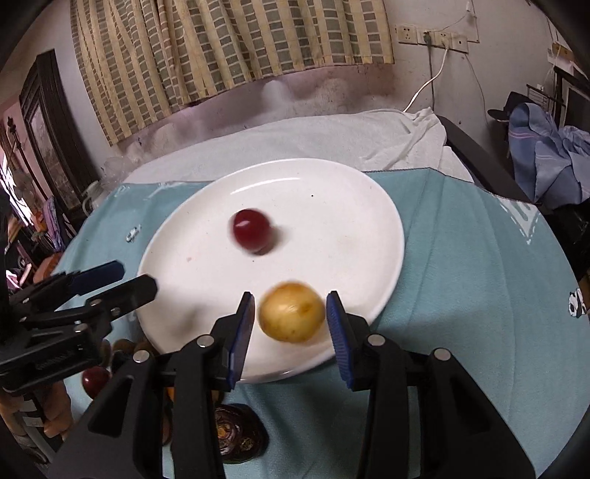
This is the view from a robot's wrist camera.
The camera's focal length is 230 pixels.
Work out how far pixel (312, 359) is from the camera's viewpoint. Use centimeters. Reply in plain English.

From the viewpoint of this photo, pixel (312, 359) is 11.2 cm away.

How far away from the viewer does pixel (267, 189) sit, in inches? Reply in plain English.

The camera is separated from pixel (267, 189) by 10.9 in.

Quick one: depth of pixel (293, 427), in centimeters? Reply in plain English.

The range from the camera to pixel (293, 427) is 10.9 cm.

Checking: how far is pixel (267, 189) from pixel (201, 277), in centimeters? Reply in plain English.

As the crow flies, pixel (267, 189) to pixel (201, 277) is 13.4 cm.

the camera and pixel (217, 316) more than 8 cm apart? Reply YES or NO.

YES

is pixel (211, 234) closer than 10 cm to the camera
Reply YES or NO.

NO

